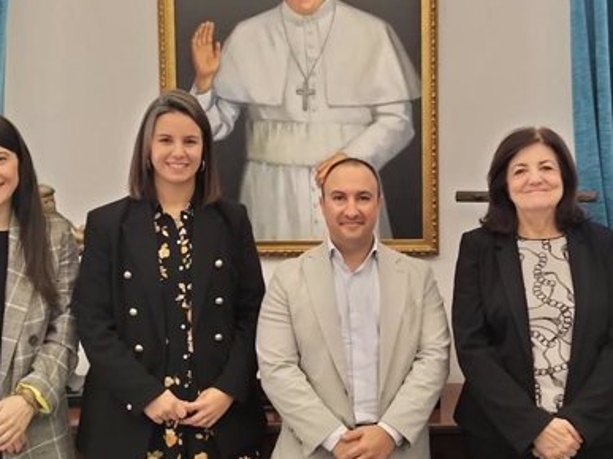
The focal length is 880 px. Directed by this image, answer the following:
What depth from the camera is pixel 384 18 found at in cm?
285

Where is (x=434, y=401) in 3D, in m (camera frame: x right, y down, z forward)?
(0.30, 0.40, 2.04)

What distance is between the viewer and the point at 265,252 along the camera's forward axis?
292 cm

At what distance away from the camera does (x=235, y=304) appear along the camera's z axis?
84.1 inches

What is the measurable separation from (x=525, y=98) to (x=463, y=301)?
43.6 inches

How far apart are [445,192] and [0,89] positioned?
1482 mm

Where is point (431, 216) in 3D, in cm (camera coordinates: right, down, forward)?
(41, -4, 290)

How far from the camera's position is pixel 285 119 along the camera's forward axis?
9.51ft

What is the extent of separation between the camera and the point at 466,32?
9.45ft

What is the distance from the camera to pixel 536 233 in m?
2.05

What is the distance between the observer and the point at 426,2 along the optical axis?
2.84 metres

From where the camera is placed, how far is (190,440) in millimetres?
2040

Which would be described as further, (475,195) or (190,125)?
(475,195)

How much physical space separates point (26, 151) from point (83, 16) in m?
1.01

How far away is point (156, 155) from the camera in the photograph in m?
2.04

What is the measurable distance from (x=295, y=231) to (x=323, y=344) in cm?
94

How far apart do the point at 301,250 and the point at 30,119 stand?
101 centimetres

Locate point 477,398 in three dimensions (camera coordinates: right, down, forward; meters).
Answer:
(0.39, 0.38, 2.00)

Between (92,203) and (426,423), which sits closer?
(426,423)

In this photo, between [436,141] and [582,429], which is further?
[436,141]

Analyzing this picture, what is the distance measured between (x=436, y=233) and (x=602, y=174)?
0.57m
